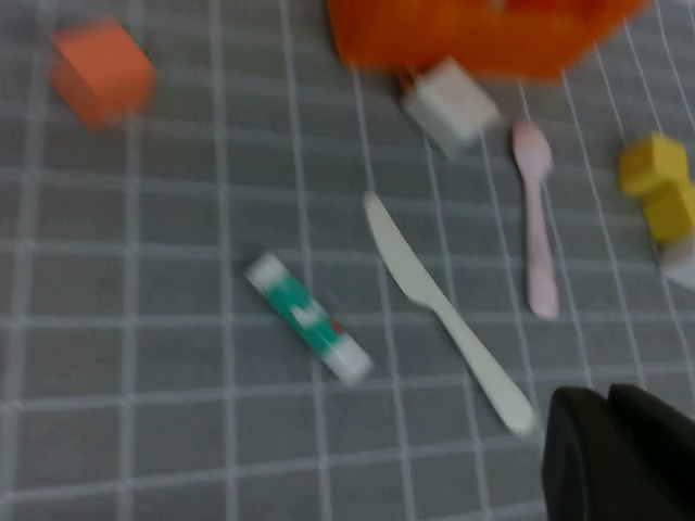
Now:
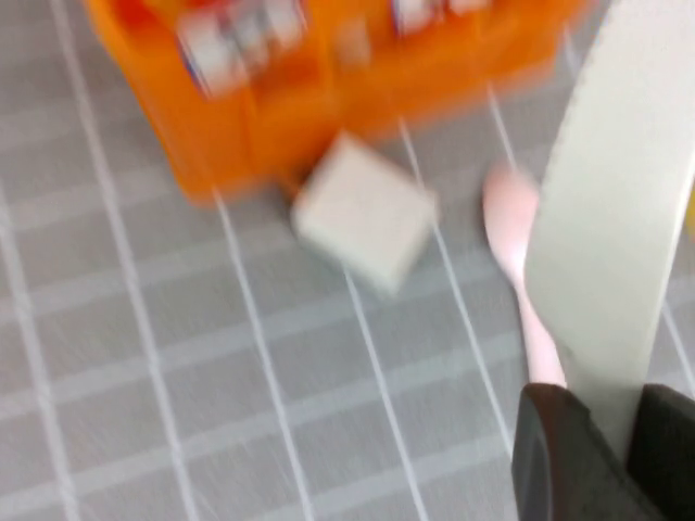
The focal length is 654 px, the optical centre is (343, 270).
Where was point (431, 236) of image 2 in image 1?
[479, 140]
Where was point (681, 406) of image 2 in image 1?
on the gripper
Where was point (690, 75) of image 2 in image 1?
out of view
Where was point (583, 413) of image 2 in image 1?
on the gripper
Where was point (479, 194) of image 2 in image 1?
[509, 130]
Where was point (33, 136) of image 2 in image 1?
out of view
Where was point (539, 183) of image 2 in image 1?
[541, 139]
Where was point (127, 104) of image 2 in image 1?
out of view
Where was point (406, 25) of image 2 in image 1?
out of view
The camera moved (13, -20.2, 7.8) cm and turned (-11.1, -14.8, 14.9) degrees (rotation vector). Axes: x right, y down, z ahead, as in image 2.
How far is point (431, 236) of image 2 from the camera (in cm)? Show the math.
Same point in image 1: (479, 140)
Lens distortion: small
Without the rotation = (479, 140) rotated by (11.1, 14.8, -14.9) degrees = (621, -78)
Shift in y = -78 - 236 = -314 px
Pixels from centre = -78 - 270 = -348 px
Depth = (focal length * move down - pixels from centre * move ahead) / shift = (654 * (-20.2) - (-348) * 7.8) / (-314) = (-13210.8 - (-2714.4)) / (-314) = -10496.4 / (-314) = 33.4 cm
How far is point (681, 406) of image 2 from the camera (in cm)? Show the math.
Same point in image 1: it moves with the camera, so can't triangulate
Depth: about 10.1 cm
